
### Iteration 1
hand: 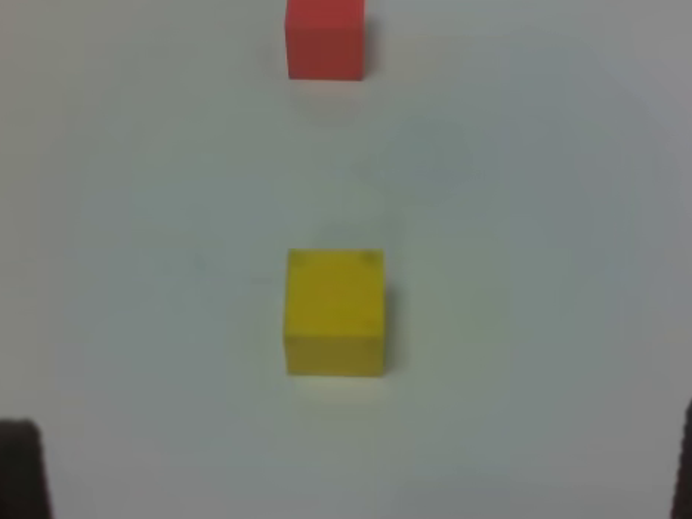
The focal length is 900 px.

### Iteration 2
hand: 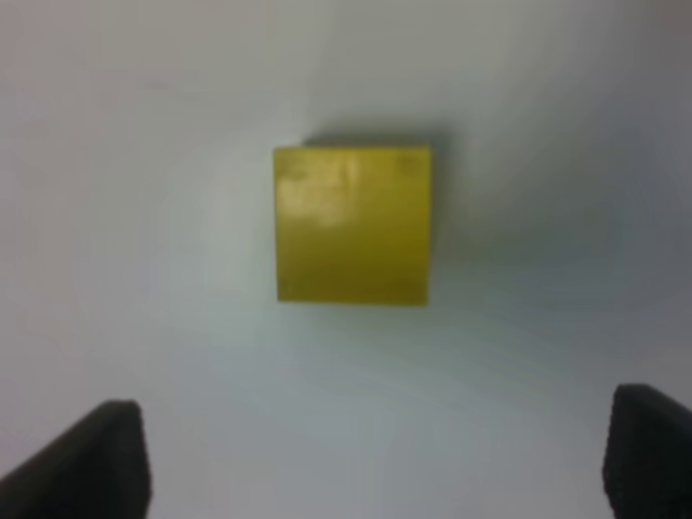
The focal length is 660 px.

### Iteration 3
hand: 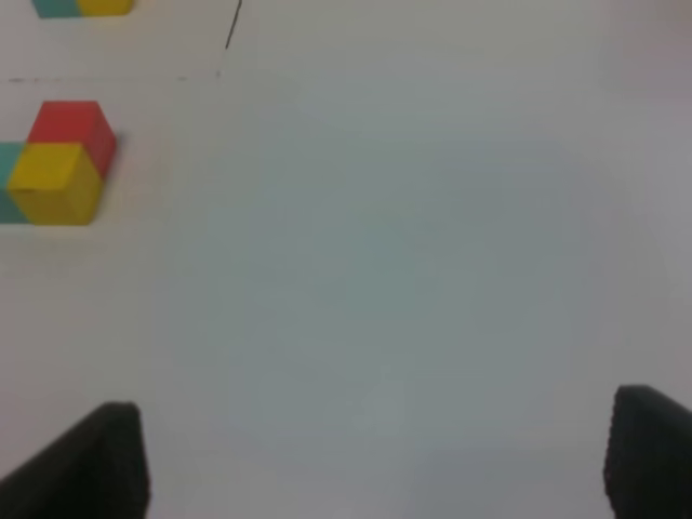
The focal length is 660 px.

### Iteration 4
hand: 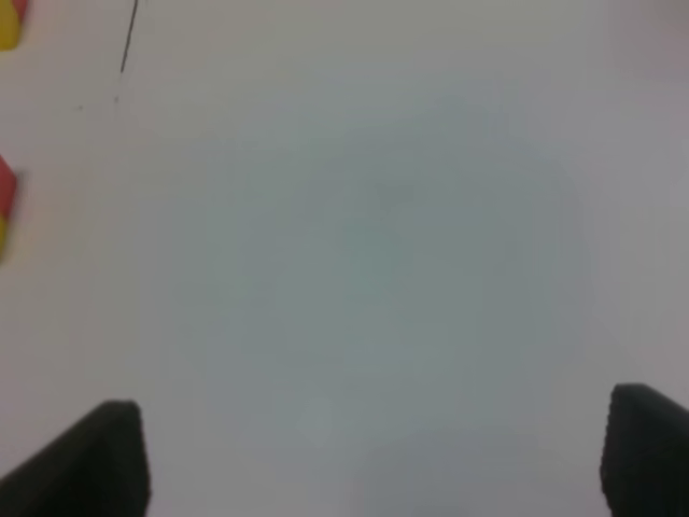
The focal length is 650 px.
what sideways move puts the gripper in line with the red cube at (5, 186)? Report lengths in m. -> left: 0.230
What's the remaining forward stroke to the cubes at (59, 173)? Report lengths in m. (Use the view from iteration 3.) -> 0.324
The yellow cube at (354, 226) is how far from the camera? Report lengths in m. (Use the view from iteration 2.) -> 0.166
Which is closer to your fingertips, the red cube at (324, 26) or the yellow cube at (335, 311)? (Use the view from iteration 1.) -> yellow cube
